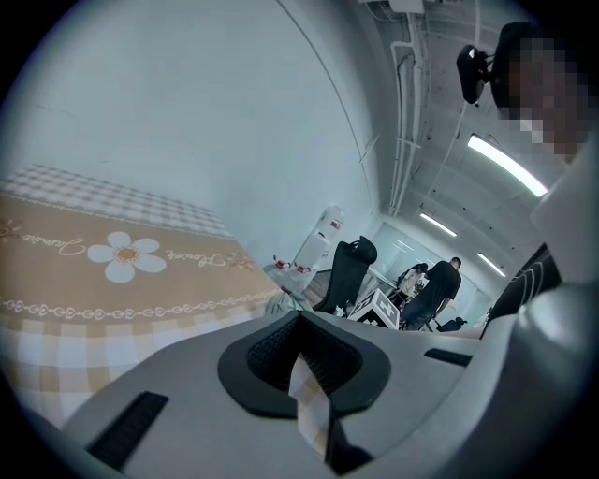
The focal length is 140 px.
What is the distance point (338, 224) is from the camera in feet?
5.761

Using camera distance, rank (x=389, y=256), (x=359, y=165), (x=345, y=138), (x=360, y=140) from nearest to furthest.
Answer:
(x=345, y=138) → (x=360, y=140) → (x=359, y=165) → (x=389, y=256)

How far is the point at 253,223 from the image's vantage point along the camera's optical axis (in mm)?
1120

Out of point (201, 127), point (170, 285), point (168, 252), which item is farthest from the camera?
point (201, 127)

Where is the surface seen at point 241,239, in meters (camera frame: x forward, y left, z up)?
(1.122, 0.460, 0.001)

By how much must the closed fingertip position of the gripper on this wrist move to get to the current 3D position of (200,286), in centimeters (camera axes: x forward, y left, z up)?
(16.4, 22.6, -5.2)

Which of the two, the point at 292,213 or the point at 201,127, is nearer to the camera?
the point at 201,127

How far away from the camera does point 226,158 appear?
71.1 centimetres

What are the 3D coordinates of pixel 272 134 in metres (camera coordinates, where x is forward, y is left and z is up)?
(0.815, 0.168, 0.713)

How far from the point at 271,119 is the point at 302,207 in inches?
34.15

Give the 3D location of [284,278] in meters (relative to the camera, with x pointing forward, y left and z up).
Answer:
(1.368, 0.127, -0.379)

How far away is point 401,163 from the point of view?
1.901 metres

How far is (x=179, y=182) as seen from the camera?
592 millimetres

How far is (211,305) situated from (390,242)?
16.037 feet

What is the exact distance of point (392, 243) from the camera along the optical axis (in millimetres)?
3982

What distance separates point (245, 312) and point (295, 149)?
114.5 cm

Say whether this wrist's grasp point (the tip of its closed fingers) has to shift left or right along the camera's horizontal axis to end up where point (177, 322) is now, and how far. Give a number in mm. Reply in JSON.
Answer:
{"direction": "left", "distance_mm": 209}

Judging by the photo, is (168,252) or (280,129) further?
(280,129)

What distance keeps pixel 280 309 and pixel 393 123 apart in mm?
3120

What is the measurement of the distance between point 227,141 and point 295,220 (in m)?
0.970

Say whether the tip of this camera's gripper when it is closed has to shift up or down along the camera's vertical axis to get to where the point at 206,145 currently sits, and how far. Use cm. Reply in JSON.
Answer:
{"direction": "up", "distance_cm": 55.7}

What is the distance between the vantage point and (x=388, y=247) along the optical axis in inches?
158.83

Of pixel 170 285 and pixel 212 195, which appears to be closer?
pixel 170 285

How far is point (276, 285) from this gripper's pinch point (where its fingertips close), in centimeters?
36.5

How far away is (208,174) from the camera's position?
27.00 inches

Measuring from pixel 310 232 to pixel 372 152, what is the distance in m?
1.666

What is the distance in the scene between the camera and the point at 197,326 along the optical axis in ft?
0.631
